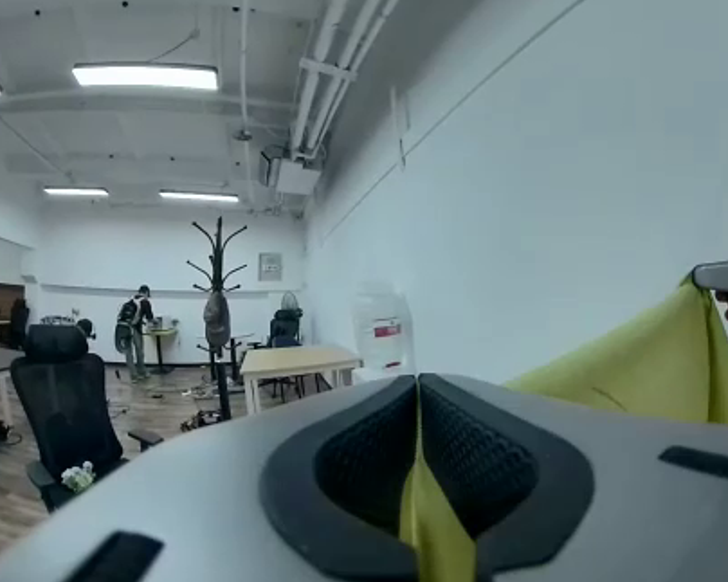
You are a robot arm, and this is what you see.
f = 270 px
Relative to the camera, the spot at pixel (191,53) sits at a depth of 1.83 m.
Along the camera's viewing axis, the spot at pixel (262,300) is 5.00 m out.
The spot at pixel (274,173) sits 3.19 m from the camera.
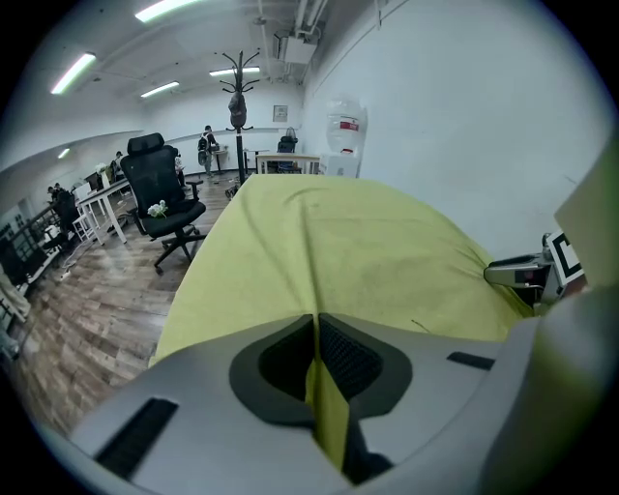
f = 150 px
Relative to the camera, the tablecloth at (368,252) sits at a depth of 0.19 m.
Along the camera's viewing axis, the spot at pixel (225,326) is 0.10 m out.
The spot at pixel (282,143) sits 3.13 m from the camera.
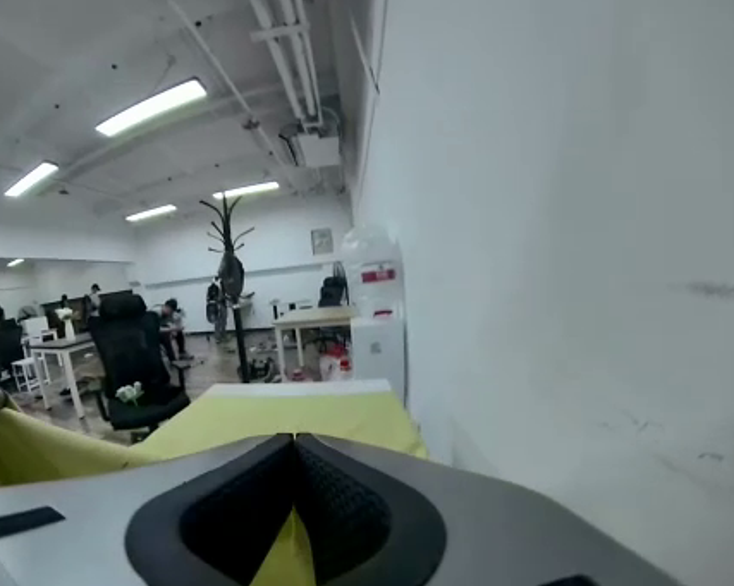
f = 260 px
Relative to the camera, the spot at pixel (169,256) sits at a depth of 4.45 m.
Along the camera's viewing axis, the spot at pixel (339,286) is 4.19 m out.
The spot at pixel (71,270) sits 3.39 m from the camera.
